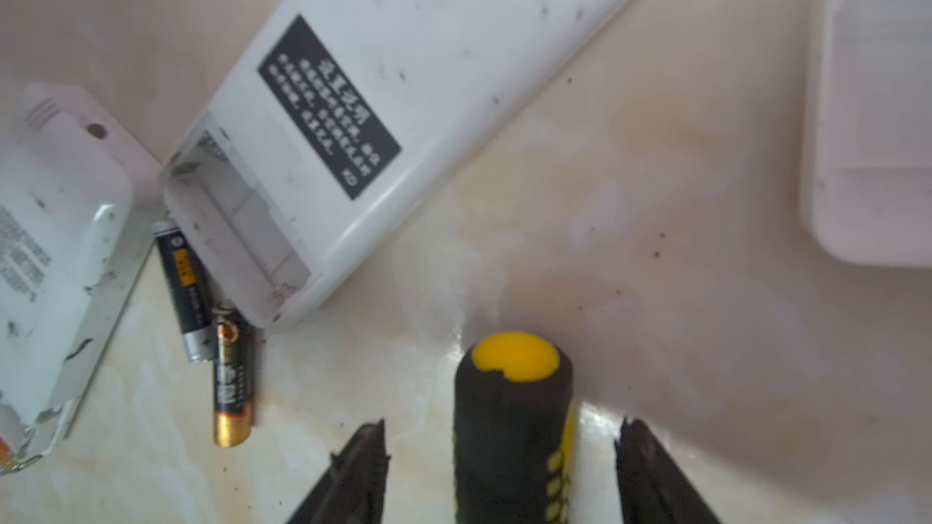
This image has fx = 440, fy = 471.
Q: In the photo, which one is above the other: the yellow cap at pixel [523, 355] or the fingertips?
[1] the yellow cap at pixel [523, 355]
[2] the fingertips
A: [1]
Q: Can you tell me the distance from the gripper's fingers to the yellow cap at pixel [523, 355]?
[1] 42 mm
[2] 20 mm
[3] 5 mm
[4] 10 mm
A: [2]
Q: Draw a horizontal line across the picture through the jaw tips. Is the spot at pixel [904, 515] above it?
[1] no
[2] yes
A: [1]
